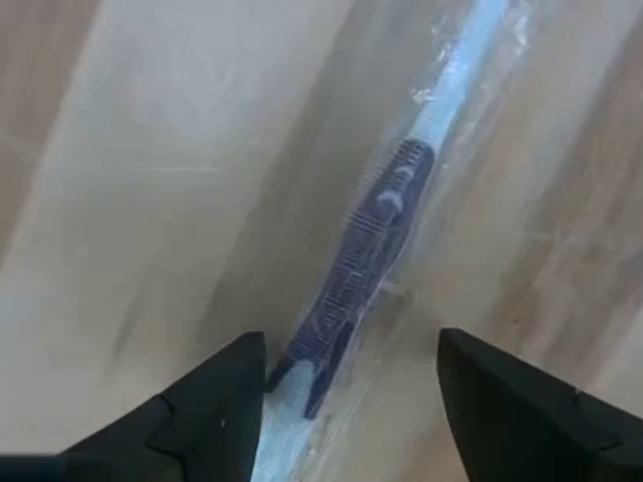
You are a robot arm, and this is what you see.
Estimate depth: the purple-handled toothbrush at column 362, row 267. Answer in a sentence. The camera sees the purple-handled toothbrush at column 362, row 267 at a depth of 11.0 cm.
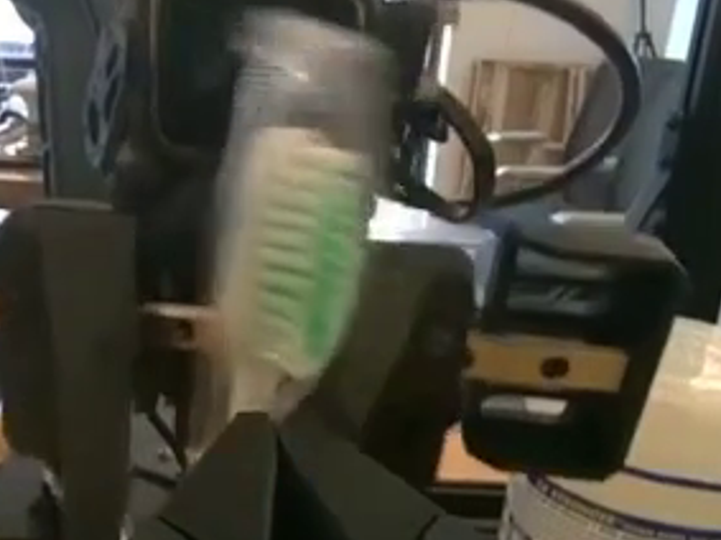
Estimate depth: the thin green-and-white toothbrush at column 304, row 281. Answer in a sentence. The camera sees the thin green-and-white toothbrush at column 304, row 281 at a depth of 15.6 cm.
